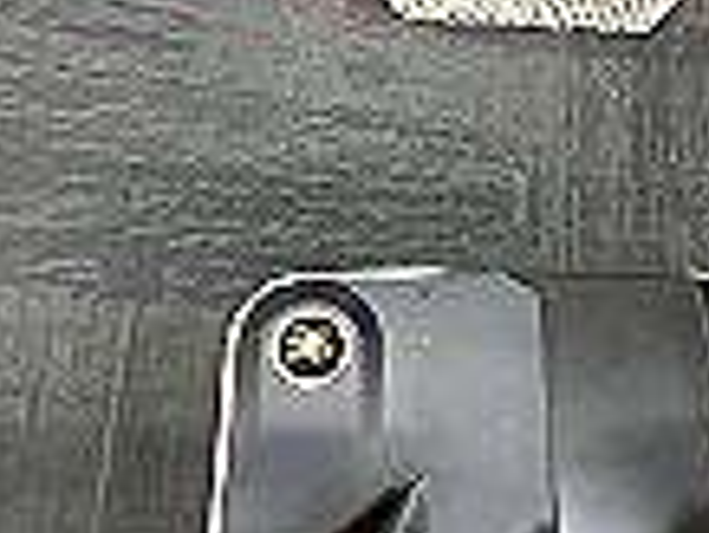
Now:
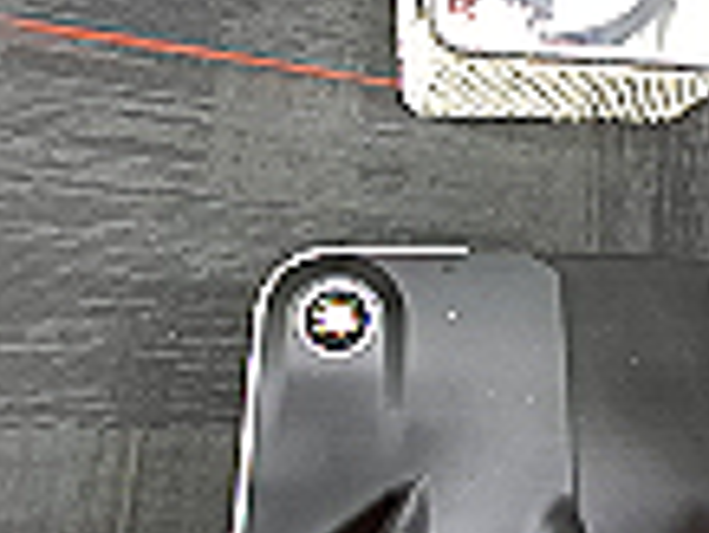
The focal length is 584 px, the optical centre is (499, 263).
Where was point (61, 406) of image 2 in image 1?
[55, 276]
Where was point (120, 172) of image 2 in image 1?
[113, 59]
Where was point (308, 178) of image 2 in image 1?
[296, 73]
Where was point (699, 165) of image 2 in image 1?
[673, 77]
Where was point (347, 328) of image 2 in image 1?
moved
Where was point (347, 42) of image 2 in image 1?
out of view
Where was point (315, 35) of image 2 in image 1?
out of view
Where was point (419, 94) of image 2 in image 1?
out of view
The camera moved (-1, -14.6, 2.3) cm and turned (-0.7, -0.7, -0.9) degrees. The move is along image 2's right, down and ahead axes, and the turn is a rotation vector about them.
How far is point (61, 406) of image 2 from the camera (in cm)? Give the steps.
Same point in image 1: (55, 276)
Lens distortion: small
With the camera's turn undone = (55, 276) rotated by (0.7, 0.7, 0.9) degrees = (66, 262)
Parallax in y = 262 - 406 = -144 px
Pixels from centre = 262 - 263 = -1 px
Depth = (focal length * move down - pixels from centre * move ahead) / parallax = (584 * (-14.6) - (-1) * 2.3) / (-144) = (-8526.4 - (-2.3)) / (-144) = -8524.1 / (-144) = 59.2 cm
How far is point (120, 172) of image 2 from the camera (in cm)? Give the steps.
Same point in image 1: (113, 59)
Lens distortion: small
With the camera's turn undone = (113, 59) rotated by (0.7, 0.7, 0.9) degrees = (125, 47)
Parallax in y = 47 - 172 = -125 px
Pixels from centre = 47 - 263 = -216 px
Depth = (focal length * move down - pixels from centre * move ahead) / parallax = (584 * (-14.6) - (-216) * 2.3) / (-125) = (-8526.4 - (-496.8)) / (-125) = -8029.6 / (-125) = 64.2 cm
